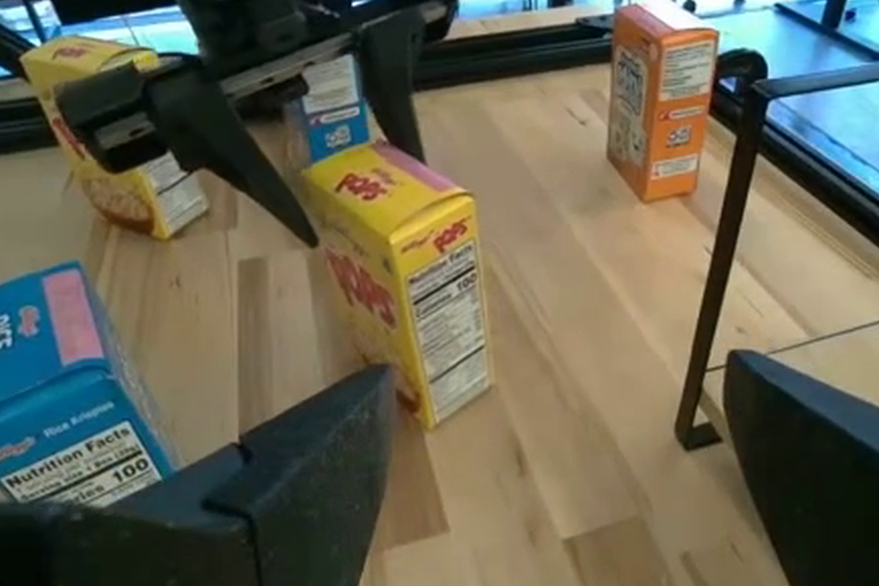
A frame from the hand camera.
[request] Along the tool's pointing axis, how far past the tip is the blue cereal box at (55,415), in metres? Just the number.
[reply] 0.071
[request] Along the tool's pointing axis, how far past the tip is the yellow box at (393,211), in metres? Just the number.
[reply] 0.159
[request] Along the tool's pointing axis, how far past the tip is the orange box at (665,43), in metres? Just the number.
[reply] 0.336
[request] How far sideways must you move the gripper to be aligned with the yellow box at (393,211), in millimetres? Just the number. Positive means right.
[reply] -55
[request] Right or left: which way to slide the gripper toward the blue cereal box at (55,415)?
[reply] left
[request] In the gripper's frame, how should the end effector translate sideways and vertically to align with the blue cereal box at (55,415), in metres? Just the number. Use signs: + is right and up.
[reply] -0.145, -0.054
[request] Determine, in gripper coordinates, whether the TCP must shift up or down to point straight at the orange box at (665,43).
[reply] up
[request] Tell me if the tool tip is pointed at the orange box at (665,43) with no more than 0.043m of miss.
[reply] no
